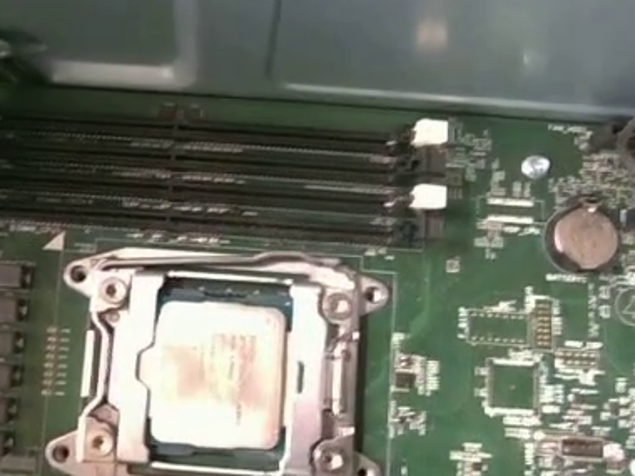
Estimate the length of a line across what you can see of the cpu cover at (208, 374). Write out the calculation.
Physical size ~ 8.3 cm
Endpoints: (84, 369), (355, 382)
Apparent size = sqrt((355 - 84)**2 + (382 - 369)**2) = 271 px
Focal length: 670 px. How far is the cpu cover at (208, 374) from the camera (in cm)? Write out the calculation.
Depth = focal length * physical size / apparent size = 670 * 8.3 / 271 = 20.5 cm
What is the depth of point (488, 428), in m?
0.206
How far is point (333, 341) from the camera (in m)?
0.205
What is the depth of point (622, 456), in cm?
19.3
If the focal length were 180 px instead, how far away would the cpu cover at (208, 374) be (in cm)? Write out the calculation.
Depth = focal length * physical size / apparent size = 180 * 8.3 / 271 = 5.5 cm
